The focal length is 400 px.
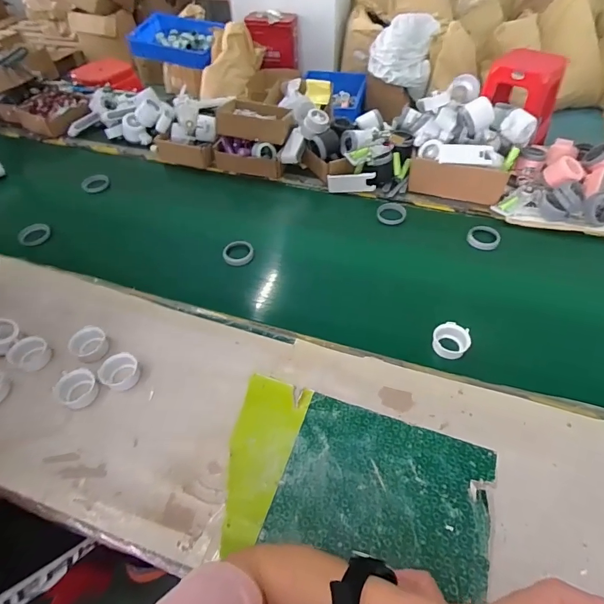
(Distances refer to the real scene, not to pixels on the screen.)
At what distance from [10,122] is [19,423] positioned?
3.400 ft

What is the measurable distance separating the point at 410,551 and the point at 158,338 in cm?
46.3

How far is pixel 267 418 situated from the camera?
556 mm

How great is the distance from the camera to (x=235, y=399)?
0.578 meters

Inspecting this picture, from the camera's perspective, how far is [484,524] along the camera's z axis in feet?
1.511

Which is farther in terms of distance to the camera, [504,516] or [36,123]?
[36,123]

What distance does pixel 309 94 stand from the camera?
1.805 meters

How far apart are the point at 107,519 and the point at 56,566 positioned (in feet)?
0.895

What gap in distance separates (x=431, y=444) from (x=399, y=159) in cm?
62.1

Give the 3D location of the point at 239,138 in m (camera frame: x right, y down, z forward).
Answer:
(-0.149, -0.388, 0.952)

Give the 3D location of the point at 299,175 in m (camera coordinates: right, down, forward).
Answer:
(-0.007, -0.304, 0.965)

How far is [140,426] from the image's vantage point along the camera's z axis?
55.4 cm

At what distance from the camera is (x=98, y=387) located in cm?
58.8

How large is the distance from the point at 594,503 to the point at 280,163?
2.690ft

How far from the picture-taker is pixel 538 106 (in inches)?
77.71

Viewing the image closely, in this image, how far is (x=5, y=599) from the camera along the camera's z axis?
0.590m

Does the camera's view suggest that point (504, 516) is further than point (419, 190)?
No

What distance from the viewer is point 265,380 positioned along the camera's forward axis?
587 mm

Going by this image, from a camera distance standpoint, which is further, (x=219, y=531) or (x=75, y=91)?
(x=75, y=91)

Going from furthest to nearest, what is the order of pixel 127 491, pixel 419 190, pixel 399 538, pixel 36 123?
pixel 36 123
pixel 419 190
pixel 127 491
pixel 399 538

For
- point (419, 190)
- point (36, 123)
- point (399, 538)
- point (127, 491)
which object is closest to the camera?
point (399, 538)

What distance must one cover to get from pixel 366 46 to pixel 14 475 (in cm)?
273.9

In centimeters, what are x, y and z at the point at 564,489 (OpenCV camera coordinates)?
(32.2, 22.9, 49.3)
